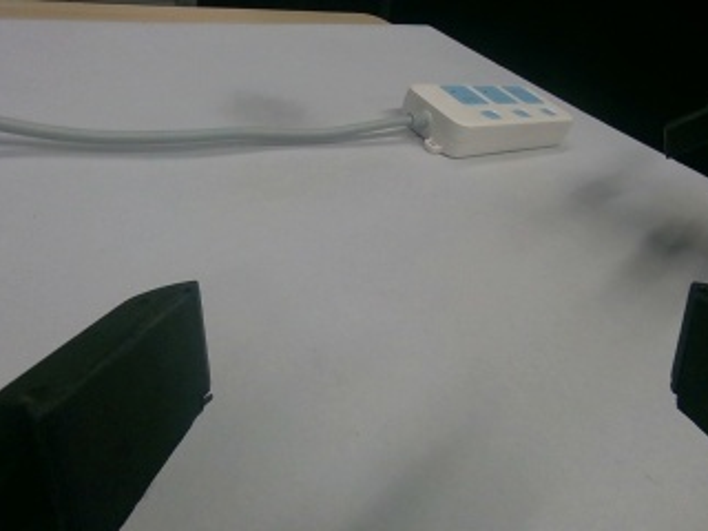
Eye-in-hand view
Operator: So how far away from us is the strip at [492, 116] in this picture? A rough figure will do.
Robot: 38cm
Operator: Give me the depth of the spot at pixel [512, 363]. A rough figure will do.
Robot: 22cm
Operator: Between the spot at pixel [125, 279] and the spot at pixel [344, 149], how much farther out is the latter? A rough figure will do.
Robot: 13cm
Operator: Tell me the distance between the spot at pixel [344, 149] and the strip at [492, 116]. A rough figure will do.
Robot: 13cm
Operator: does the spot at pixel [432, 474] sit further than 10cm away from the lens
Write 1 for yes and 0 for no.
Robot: 1
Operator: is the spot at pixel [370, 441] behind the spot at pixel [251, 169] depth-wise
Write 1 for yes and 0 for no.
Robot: 0
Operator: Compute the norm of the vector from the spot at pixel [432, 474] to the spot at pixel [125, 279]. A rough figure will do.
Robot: 15cm
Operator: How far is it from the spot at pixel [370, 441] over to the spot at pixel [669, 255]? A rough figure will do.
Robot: 29cm
